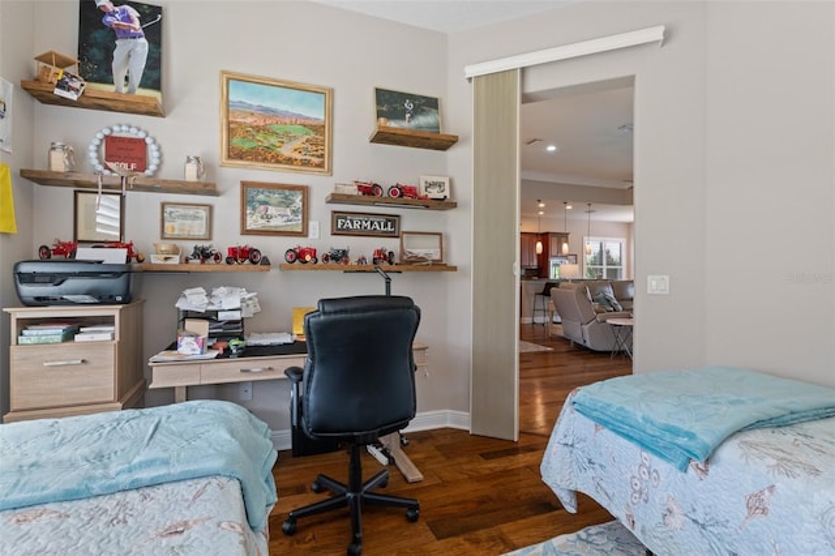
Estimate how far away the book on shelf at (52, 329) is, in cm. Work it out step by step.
Edges: (21, 330), (78, 326)
Actual size ≈ 26.1 cm
Size in the image = sqrt((78 - 21)^2 + (330 - 326)^2) = 57 px
Focal length ≈ 390 px
Distance from the camera = focal length * actual size / size in the image = 390 * 26.1 / 57 = 178.6 cm
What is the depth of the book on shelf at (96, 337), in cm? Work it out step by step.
Edges: (74, 337), (113, 336)
Actual size ≈ 18.6 cm
Size in the image = sqrt((113 - 74)^2 + (337 - 336)^2) = 39 px
Distance from the camera = focal length * actual size / size in the image = 390 * 18.6 / 39 = 186.0 cm
